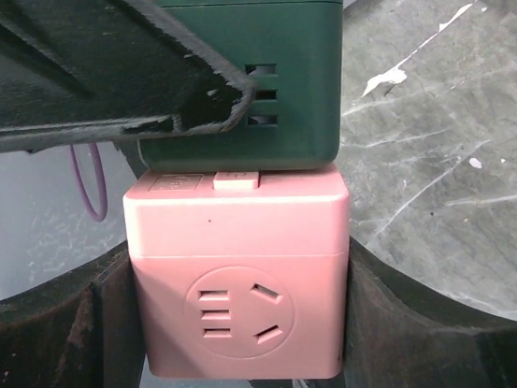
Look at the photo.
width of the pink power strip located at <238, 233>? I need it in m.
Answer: I'd put it at 0.056 metres.
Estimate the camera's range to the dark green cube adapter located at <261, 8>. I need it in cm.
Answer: 9.6 centimetres from the camera.
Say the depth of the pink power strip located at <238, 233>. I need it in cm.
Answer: Around 10.3 centimetres.
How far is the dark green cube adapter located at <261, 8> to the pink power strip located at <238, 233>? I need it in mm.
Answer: Best guess: 55 millimetres.
